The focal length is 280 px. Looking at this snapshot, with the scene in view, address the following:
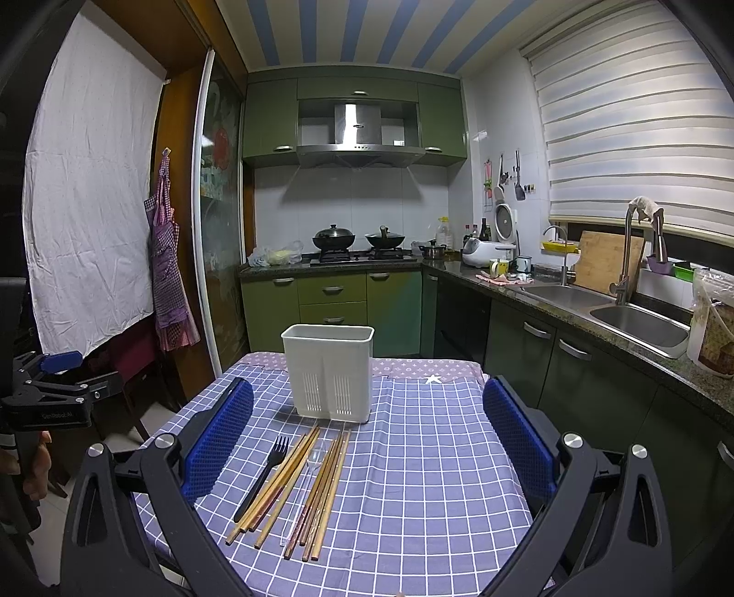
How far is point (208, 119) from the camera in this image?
1.168 meters

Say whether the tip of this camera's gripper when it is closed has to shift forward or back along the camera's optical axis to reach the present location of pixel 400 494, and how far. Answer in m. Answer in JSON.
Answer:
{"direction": "forward", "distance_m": 0.175}

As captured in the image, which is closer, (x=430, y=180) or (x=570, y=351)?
(x=570, y=351)

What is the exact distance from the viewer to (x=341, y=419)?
18.24 inches

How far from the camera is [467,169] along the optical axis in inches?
78.75

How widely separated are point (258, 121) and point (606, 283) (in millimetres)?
2373

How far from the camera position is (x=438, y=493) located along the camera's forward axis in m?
0.298

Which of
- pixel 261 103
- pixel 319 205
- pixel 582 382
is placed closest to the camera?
pixel 582 382

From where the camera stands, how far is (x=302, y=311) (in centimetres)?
193.1

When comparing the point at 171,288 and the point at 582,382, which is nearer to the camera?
the point at 582,382

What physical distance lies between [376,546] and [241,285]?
73.12 inches

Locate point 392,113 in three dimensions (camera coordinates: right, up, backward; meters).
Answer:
(0.244, 1.643, -2.048)

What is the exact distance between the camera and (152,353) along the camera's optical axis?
1258 millimetres

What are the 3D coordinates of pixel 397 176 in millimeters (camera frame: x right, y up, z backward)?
(287, 1110, -2297)

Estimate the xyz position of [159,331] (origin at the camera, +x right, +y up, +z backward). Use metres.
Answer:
(-1.091, -0.151, -1.214)

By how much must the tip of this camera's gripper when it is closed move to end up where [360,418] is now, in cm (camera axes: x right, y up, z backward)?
(-0.9, -16.0, -32.7)

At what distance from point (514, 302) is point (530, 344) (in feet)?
0.538

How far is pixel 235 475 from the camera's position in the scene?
32.2cm

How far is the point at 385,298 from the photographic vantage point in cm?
198.4

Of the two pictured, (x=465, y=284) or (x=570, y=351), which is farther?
(x=465, y=284)

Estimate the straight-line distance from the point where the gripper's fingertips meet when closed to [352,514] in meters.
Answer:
0.264

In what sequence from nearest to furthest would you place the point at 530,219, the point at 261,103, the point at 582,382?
1. the point at 582,382
2. the point at 530,219
3. the point at 261,103

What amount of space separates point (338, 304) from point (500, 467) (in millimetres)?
1687

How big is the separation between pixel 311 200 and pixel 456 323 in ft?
5.120

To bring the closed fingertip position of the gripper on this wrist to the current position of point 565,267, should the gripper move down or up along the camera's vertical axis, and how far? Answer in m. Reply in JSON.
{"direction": "up", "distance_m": 0.206}

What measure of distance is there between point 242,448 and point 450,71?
2.658 metres

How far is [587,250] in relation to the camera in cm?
104.4
